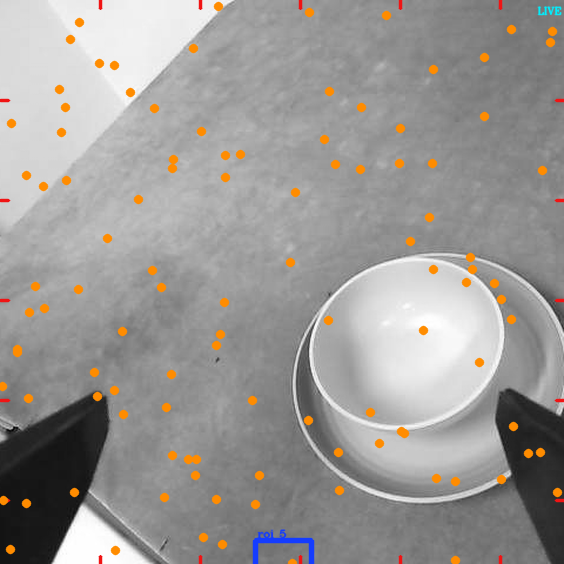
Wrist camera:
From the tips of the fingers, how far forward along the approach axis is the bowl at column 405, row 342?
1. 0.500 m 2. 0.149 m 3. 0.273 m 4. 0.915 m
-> 3. 0.273 m
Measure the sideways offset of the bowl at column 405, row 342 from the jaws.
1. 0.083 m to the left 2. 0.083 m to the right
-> 2. 0.083 m to the right
